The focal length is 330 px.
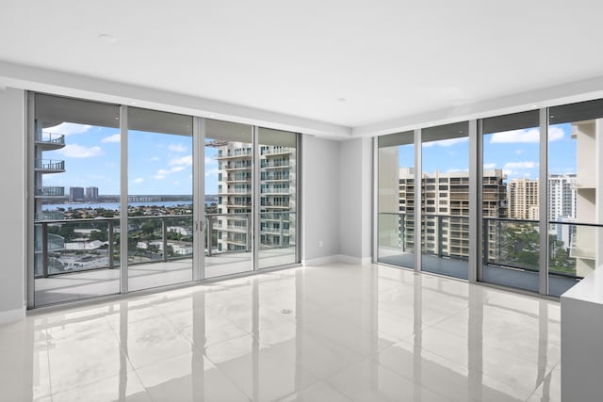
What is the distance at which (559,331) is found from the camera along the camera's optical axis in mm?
3375

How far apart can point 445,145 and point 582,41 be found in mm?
2893

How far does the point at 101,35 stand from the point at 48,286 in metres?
3.22

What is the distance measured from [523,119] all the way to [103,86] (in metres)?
5.65

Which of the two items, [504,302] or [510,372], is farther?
[504,302]

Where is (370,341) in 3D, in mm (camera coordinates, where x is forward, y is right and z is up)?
(3189, 670, -1358)

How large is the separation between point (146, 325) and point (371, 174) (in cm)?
502

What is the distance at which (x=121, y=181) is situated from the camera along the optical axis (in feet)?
15.1

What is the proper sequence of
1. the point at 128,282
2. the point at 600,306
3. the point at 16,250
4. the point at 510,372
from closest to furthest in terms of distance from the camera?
the point at 600,306
the point at 510,372
the point at 16,250
the point at 128,282

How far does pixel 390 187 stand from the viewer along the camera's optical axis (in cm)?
666

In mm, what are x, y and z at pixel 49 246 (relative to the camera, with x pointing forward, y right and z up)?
(4160, -3179, -571)

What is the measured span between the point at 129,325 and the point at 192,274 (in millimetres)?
1670

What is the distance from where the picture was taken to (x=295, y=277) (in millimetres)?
5699

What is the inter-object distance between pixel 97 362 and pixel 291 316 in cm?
193

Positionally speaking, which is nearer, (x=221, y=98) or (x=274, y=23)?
(x=274, y=23)

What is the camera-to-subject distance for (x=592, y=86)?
3766mm

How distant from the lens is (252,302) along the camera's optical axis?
433cm

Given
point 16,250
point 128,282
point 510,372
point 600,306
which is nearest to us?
point 600,306

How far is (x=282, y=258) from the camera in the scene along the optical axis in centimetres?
645

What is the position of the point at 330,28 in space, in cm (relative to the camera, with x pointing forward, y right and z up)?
(272, 24, 142)

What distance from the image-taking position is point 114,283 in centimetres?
459

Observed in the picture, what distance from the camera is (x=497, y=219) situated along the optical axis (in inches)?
202

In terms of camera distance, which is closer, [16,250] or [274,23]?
[274,23]
